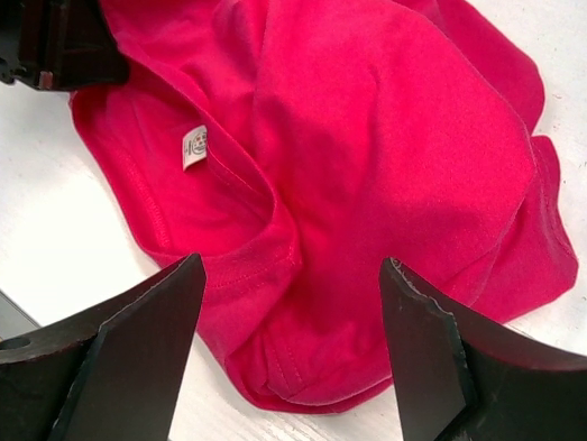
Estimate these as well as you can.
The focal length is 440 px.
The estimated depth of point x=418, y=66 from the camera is 21.5 cm.
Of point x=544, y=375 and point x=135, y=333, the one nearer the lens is point x=544, y=375.
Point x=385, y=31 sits 22.7 cm from the camera.
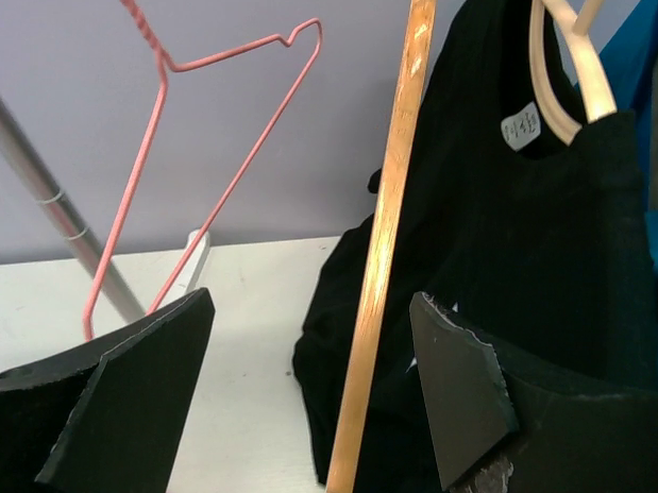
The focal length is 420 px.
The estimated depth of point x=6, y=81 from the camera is 43.3 cm.
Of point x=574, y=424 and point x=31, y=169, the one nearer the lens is point x=574, y=424.
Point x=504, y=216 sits 23.4 cm from the camera.
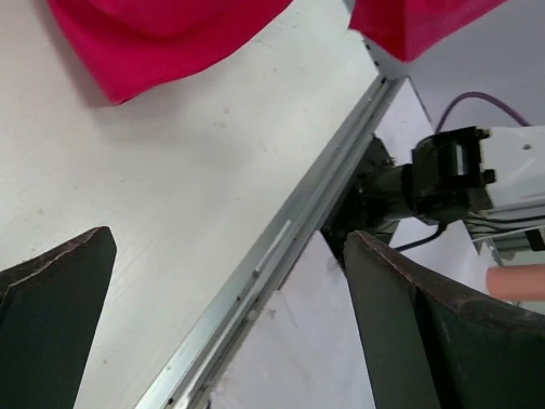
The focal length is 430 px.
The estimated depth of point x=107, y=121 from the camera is 29.3 cm.
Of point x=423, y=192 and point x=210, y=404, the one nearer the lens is point x=210, y=404.
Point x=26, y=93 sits 25.3 cm from the camera.
